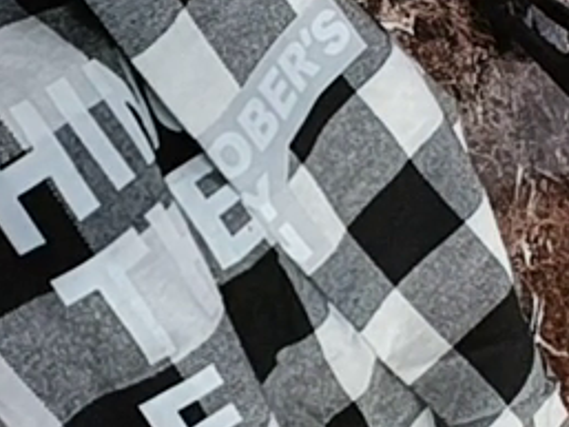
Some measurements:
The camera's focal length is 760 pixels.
Find the distance between pixel <180, 319> and pixel <488, 419>. Answer in cm.
Answer:
15.4 centimeters.
Estimate depth: pixel <488, 419>. Answer in cm.
Answer:
29.8 centimeters.
Could you estimate how far pixel <512, 244> is from the camera, in cm?
Answer:
40.5 centimeters.
Tell me whether pixel <299, 355> is closer to the camera than pixel <180, 319>. Answer yes or no.
Answer:
No.
